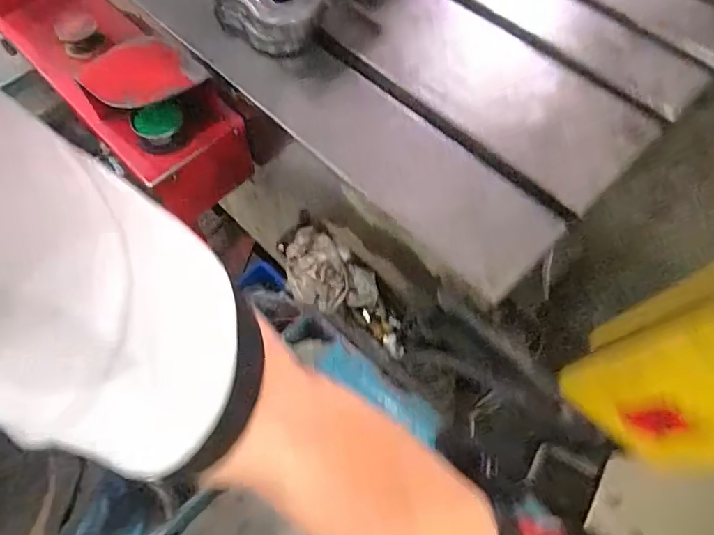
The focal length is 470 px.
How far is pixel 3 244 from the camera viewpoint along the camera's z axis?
0.124 meters

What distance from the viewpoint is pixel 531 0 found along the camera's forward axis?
688 millimetres

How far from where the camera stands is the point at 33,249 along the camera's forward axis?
130mm

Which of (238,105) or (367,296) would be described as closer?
(238,105)

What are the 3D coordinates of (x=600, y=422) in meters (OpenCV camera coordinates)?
(0.138, 0.089, 0.285)

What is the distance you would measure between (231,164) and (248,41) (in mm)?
166

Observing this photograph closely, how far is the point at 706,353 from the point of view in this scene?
19.9 centimetres

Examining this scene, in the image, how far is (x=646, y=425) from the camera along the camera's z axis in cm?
26.1

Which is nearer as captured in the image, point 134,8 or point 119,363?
point 119,363

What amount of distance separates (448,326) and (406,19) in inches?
16.11

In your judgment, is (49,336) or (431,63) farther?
(431,63)

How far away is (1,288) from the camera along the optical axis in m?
0.123

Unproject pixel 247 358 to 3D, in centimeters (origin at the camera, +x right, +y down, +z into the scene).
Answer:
(-4.7, 3.9, 20.1)

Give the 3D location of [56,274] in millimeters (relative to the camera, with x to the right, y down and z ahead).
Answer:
(-90, 2, 134)

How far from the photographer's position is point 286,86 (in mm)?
616

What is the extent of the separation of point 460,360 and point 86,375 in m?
0.451

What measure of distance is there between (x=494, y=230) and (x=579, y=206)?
9.4 cm

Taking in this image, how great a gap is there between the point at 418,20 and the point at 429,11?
0.060ft

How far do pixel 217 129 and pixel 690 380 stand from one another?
22.19 inches

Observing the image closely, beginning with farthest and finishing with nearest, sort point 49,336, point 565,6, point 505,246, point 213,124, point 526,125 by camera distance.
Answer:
point 565,6 → point 213,124 → point 526,125 → point 505,246 → point 49,336

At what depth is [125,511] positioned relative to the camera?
0.817 meters

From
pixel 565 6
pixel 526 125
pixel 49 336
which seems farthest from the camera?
pixel 565 6

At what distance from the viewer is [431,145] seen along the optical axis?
0.538 meters
